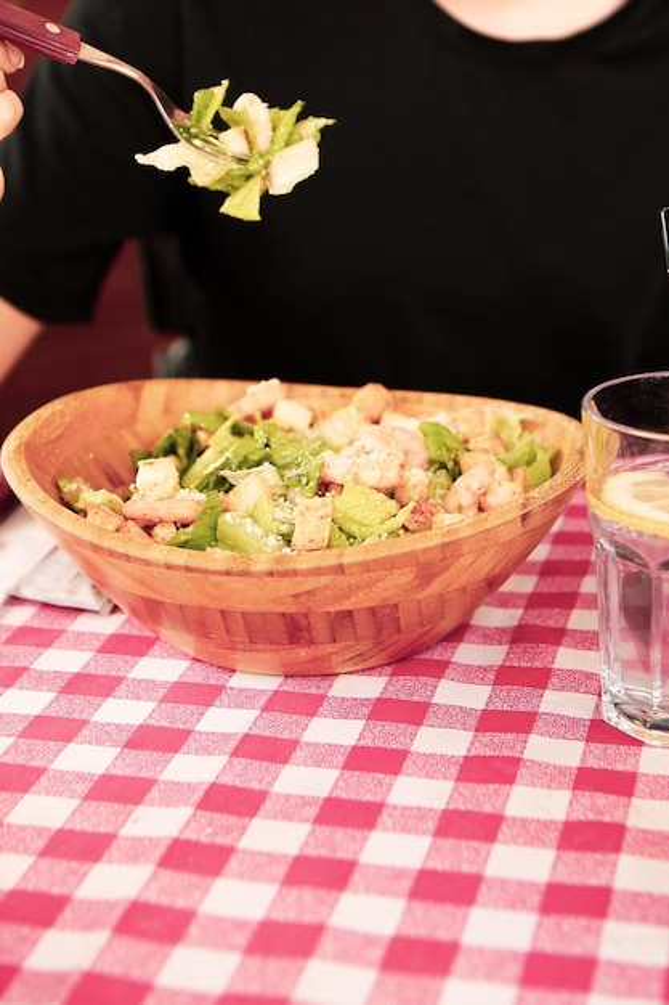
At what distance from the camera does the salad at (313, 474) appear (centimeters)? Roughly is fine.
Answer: 79cm
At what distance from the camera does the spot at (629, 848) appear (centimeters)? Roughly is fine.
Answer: 66cm
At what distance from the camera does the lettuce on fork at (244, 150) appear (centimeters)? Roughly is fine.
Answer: 84cm
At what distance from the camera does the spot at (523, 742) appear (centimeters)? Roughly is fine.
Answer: 71cm
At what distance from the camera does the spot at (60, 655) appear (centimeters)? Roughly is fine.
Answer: 78cm
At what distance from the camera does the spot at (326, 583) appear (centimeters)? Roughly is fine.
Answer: 70cm
